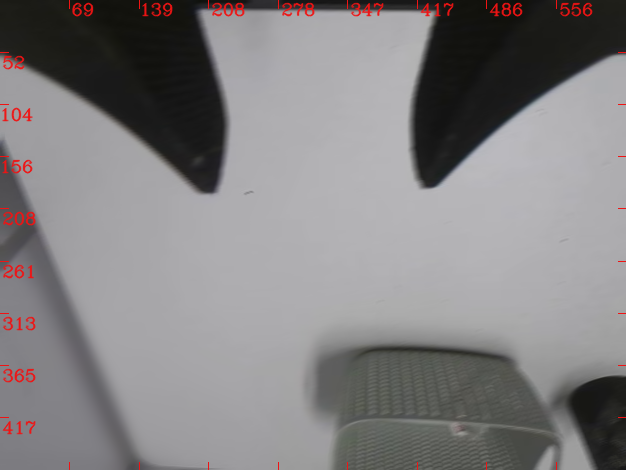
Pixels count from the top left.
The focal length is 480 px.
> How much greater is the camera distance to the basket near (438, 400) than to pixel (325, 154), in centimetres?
~6.4 centimeters
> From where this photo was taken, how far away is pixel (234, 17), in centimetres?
~31.0 centimeters
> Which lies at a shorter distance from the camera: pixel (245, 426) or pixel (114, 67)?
pixel (114, 67)
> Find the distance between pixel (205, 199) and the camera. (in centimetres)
~39.4 centimeters
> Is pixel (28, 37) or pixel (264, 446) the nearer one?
pixel (28, 37)
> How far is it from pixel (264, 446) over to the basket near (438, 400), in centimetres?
~27.8 centimeters
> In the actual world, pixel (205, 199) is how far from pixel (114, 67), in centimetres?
~33.0 centimeters
